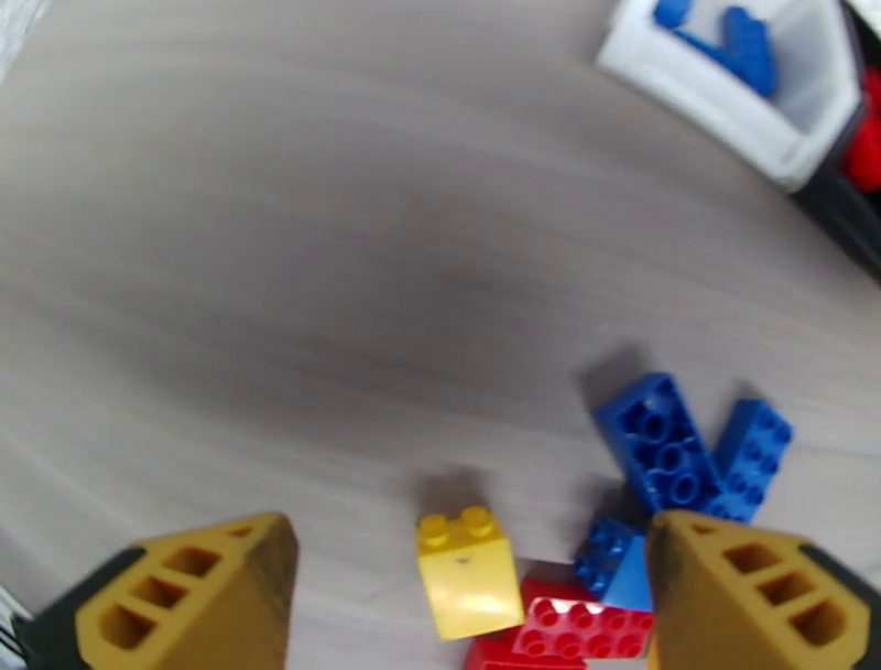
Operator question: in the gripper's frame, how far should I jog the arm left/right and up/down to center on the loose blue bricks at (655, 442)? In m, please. Right by 0.072 metres; down by 0.031 metres
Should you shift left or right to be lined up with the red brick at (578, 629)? Right
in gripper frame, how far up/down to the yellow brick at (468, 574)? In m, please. Down by 0.054 metres
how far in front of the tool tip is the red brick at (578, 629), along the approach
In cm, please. 1.5 centimetres
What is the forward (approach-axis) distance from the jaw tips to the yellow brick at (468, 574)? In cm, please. 2.4 centimetres
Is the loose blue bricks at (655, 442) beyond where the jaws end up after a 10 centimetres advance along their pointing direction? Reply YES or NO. NO
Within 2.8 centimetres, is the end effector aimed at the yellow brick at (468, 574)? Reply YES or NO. NO
